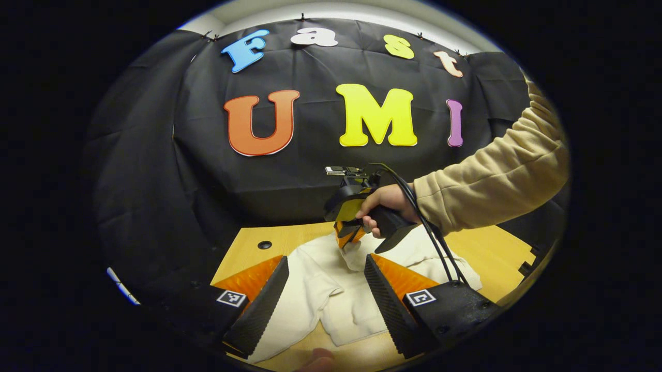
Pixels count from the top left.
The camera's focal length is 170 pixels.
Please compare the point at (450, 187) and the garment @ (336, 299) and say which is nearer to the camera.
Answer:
the point at (450, 187)
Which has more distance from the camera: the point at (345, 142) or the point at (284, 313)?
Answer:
the point at (345, 142)
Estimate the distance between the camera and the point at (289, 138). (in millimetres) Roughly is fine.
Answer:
565 millimetres
